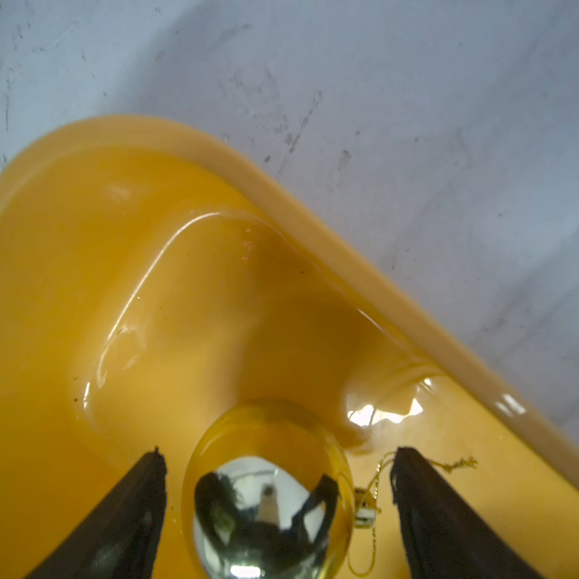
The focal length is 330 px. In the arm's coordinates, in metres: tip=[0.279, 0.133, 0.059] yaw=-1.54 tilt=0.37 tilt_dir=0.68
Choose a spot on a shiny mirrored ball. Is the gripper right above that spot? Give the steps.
Shiny mirrored ball: at (269, 507)
Where the gripper would land: (302, 396)
Offset right in the image ≈ -0.003 m
Offset up in the image ≈ -0.015 m
Image right, in the arm's axes = (cos(yaw), sin(yaw)) = (cos(-1.54), sin(-1.54)) = (0.031, -1.000)
Image up, in the arm's axes = (-sin(yaw), cos(yaw)) = (1.000, 0.031)
Move = offset right × image right + offset up × image up = -0.003 × (0.031, -1.000) + (-0.015) × (1.000, 0.031) = (-0.015, 0.003) m
New position = tip + move = (0.279, 0.133) + (-0.015, 0.003) = (0.264, 0.136) m
Distance to move = √((-0.015)² + 0.003²) = 0.015 m
Lined up (within 0.02 m)? 0.015 < 0.02, so yes
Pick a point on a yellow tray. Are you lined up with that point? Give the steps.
Yellow tray: at (19, 300)
Where the gripper would land: (302, 396)
Offset right in the image ≈ -0.082 m
Offset up in the image ≈ 0.044 m
Image right, in the arm's axes = (cos(yaw), sin(yaw)) = (cos(-1.54), sin(-1.54)) = (0.031, -1.000)
Image up, in the arm's axes = (-sin(yaw), cos(yaw)) = (1.000, 0.031)
Move = offset right × image right + offset up × image up = -0.082 × (0.031, -1.000) + 0.044 × (1.000, 0.031) = (0.041, 0.083) m
New position = tip + move = (0.279, 0.133) + (0.041, 0.083) = (0.320, 0.216) m
Distance to move = √(0.041² + 0.083²) = 0.093 m
Lined up (within 0.02 m)? 0.093 ≥ 0.02, so no
